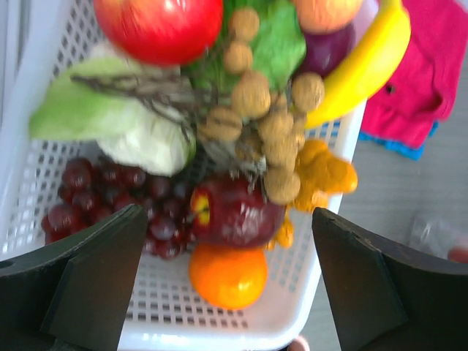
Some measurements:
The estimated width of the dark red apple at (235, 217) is 0.054 m.
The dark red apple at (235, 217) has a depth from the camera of 0.217 m.
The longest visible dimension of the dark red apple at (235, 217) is 0.079 m.
